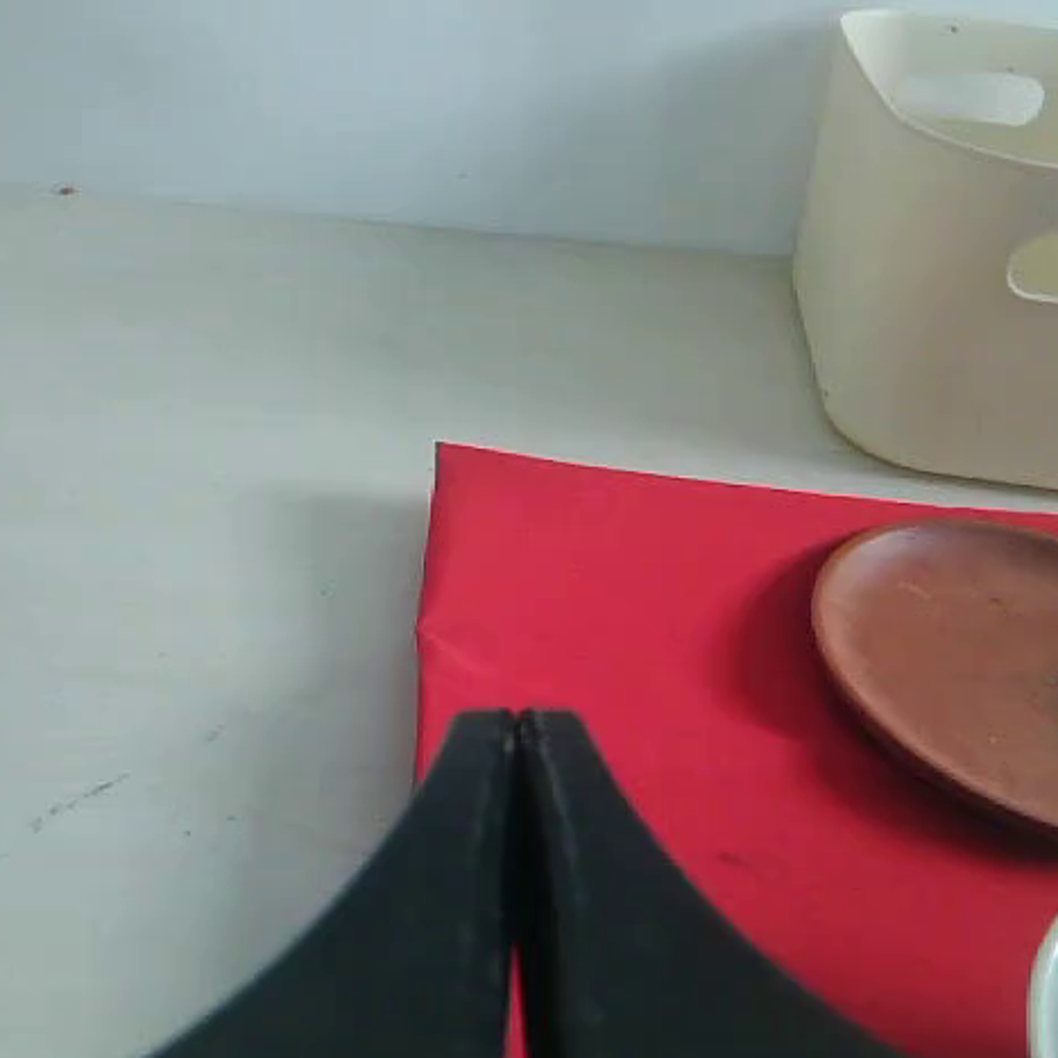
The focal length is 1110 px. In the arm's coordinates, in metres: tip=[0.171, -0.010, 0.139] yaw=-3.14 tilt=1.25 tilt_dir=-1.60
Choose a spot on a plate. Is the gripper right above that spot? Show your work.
Plate: at (1034, 678)
Where the gripper would land: below the image
Error right in the image ~ 0.184 m
Error up in the image ~ 0.175 m
Image right, in the arm's axes = (cos(yaw), sin(yaw)) = (cos(-3.14), sin(-3.14)) = (-1.000, -0.002)
Image up, in the arm's axes = (-sin(yaw), cos(yaw)) = (0.002, -1.000)
Move = error right * image right + error up * image up = 0.184 * (-1.000, -0.002) + 0.175 * (0.002, -1.000) = (-0.184, -0.175) m
New position = tip + move = (0.171, -0.010) + (-0.184, -0.175) = (-0.013, -0.185) m
Distance to move = sqrt((-0.184)**2 + (-0.175)**2) = 0.254 m
Lined up (within 0.02 m)? 0.254 >= 0.02, so no
